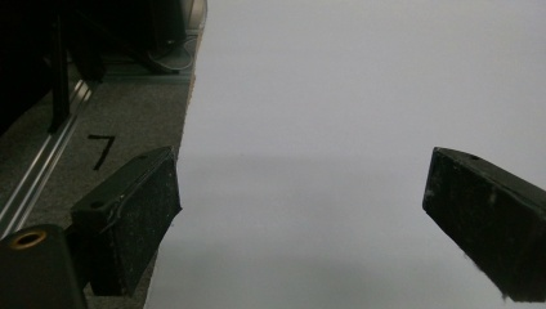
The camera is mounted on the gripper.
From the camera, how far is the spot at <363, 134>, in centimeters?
22.0 centimeters
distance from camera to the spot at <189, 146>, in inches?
8.3 inches
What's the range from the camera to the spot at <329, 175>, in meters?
0.200 meters
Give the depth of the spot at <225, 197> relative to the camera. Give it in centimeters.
19.1 centimeters
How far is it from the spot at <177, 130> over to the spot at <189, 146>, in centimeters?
75.1 centimeters
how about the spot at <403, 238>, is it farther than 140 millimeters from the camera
Yep
